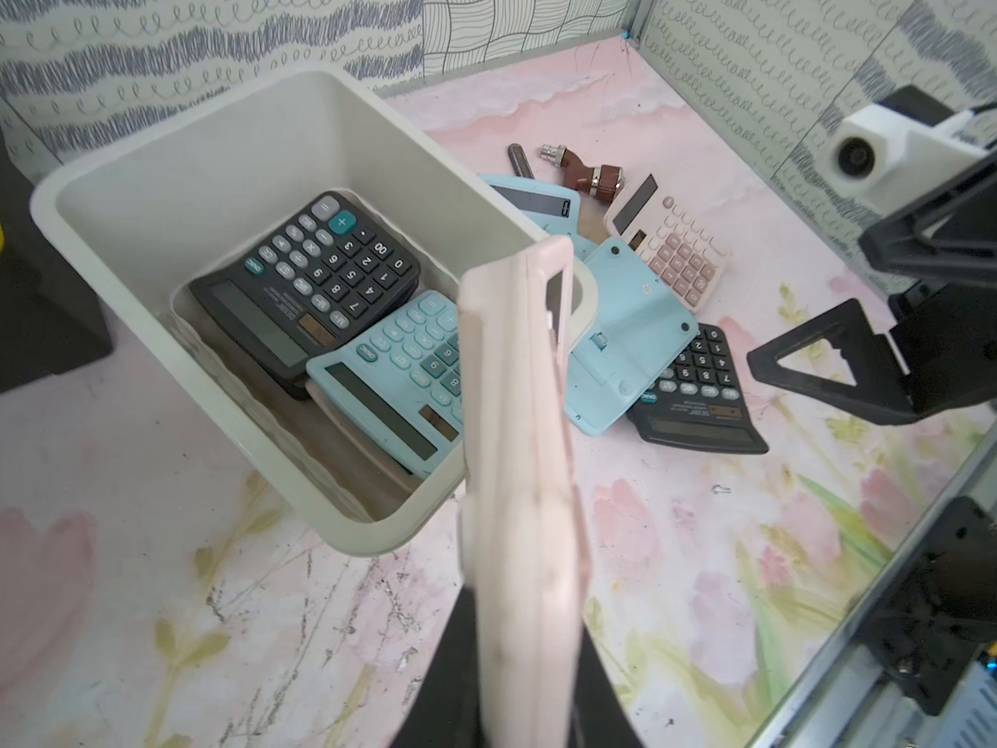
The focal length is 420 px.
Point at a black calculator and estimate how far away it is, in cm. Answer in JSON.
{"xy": [328, 273], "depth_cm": 35.3}
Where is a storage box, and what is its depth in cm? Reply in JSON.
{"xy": [153, 209], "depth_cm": 29.2}
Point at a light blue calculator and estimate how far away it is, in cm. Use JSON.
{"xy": [390, 378], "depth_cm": 32.5}
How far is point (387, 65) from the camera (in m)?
0.541
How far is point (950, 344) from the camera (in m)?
0.197
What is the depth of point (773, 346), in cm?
23.0
